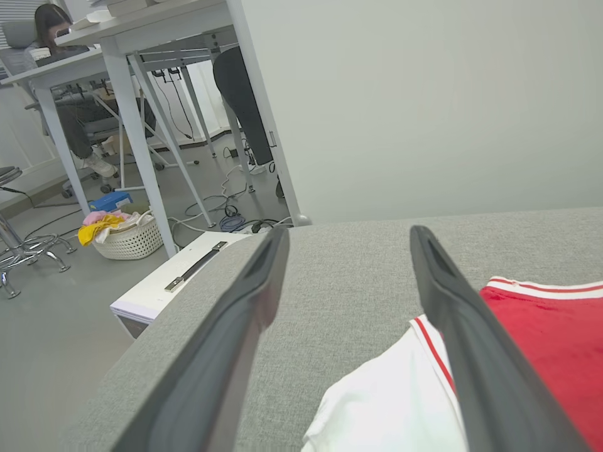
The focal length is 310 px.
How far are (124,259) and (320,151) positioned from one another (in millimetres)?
1066

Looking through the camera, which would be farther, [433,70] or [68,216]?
[68,216]

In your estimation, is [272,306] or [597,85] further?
[597,85]

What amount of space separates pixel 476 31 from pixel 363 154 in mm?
286

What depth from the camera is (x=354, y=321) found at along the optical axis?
0.916 feet

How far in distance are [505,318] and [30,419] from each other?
1060 millimetres

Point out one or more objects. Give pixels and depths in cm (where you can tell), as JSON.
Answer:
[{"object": "seated person", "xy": [61, 38]}, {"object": "laundry basket", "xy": [125, 236], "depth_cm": 124.8}]

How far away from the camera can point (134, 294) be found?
79.0 cm

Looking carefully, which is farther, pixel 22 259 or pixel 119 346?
pixel 22 259

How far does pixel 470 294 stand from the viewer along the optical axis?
0.071 m

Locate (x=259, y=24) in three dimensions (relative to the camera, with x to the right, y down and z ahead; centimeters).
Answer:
(-7.7, -37.0, 55.5)

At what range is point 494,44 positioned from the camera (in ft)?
1.466

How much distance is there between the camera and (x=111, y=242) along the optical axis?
1.257 m

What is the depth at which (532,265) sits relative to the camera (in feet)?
0.891

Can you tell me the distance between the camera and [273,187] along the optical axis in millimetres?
1720

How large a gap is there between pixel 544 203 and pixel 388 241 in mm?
424

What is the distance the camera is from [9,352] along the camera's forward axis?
1.026 meters

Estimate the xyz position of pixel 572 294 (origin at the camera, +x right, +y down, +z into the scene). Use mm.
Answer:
(226, 58, 228)
